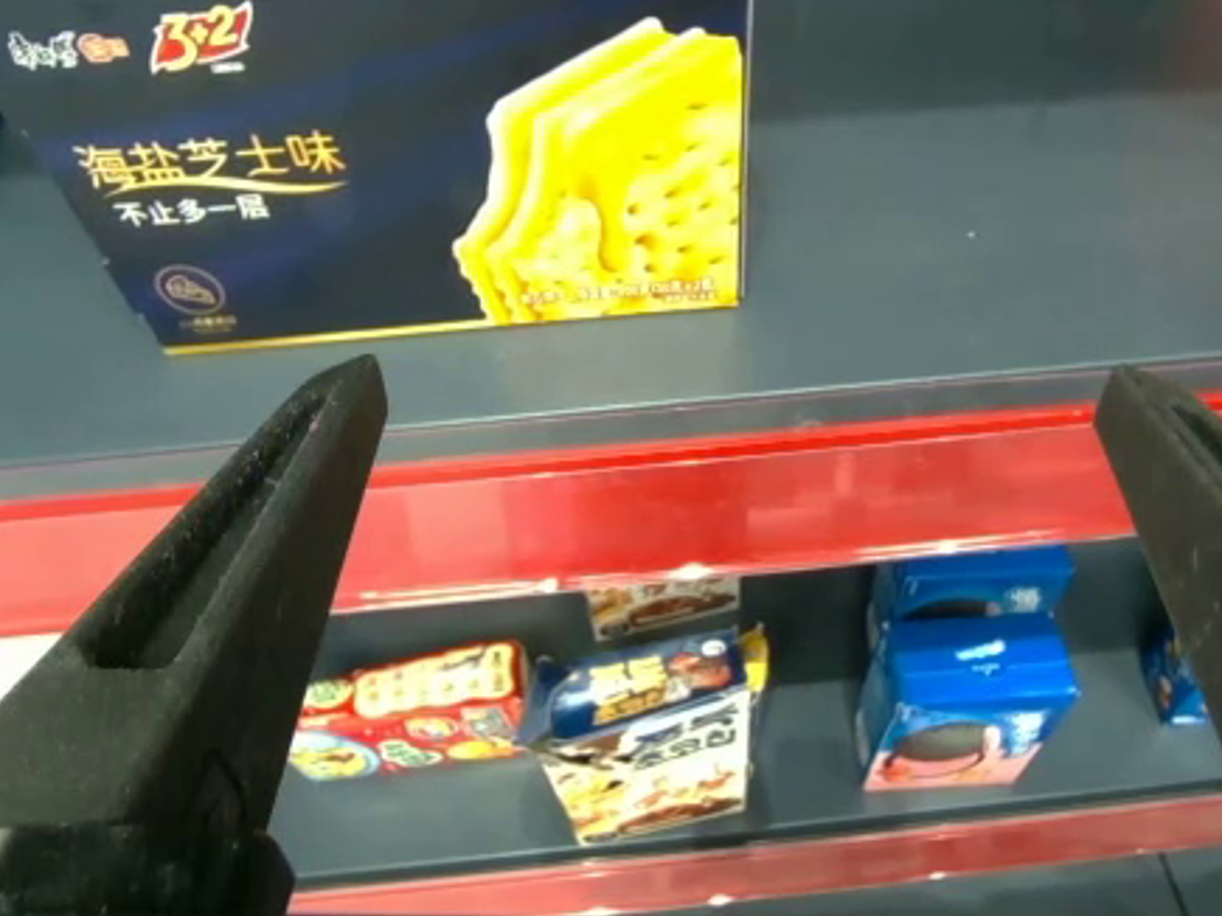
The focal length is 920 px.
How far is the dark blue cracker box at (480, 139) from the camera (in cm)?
20.2
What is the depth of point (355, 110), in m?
0.199
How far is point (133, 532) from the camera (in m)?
0.227
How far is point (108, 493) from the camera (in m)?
0.226
